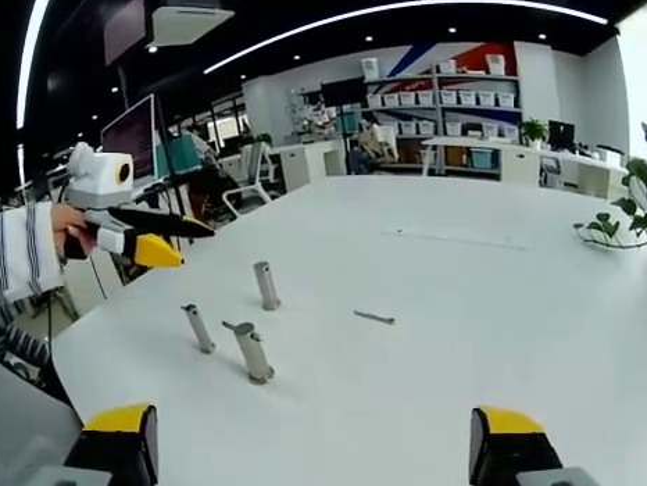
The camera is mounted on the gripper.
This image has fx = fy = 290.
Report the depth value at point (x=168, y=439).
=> 0.200 meters
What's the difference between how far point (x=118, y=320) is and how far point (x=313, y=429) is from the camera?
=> 0.199 meters
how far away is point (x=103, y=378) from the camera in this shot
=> 0.276 meters
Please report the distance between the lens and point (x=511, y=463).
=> 0.070 meters
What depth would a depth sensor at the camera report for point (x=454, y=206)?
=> 0.712 meters
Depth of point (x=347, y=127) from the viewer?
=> 4.176 meters
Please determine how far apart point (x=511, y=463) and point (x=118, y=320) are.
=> 0.549 meters
